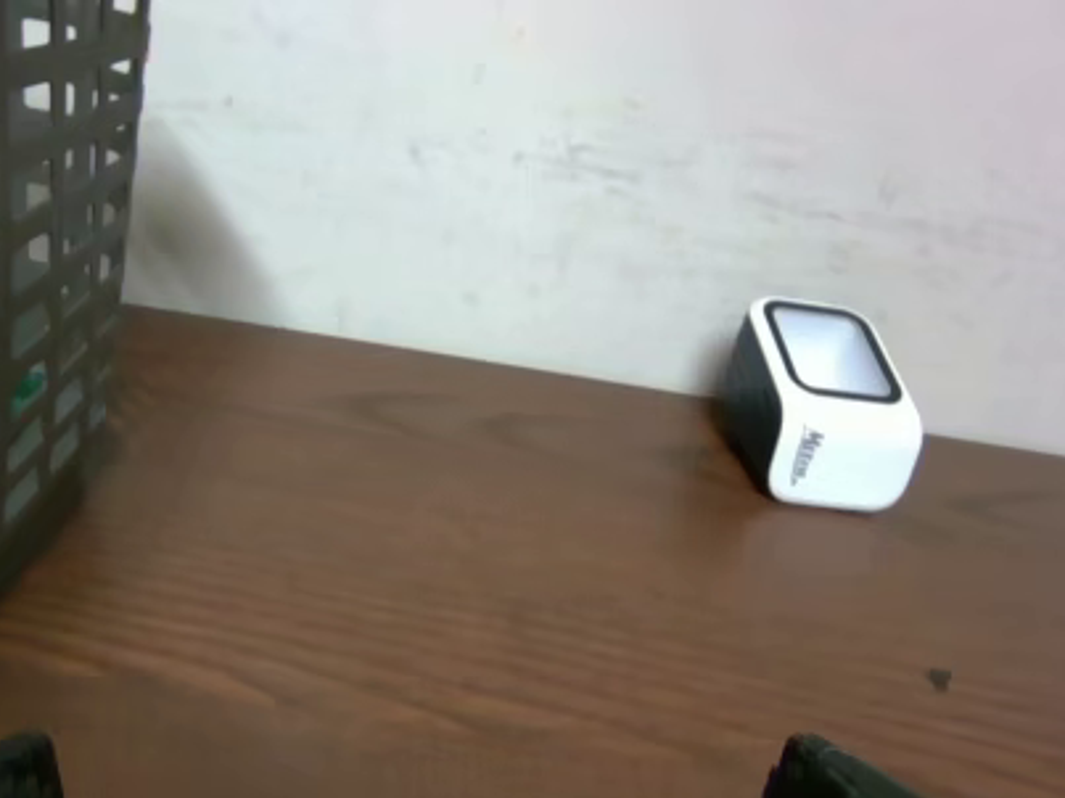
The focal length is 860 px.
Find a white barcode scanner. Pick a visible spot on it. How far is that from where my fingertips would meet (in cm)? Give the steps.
Where the fingertips would meet: at (399, 780), depth ≈ 9.5 cm
White barcode scanner: at (815, 400), depth ≈ 48.0 cm
Ahead = object depth - fingertip depth = 48.0 - 9.5 = 38.5 cm
Right of the fingertips ≈ 22.9 cm
Down from the fingertips ≈ -7.6 cm
Distance = sqrt(ahead^2 + right^2 + down^2) = sqrt(38.5^2 + 22.9^2 + (-7.6)^2) = 45.4 cm
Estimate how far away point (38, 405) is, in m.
0.346
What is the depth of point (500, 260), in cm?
58.4
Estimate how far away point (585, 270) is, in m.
0.583
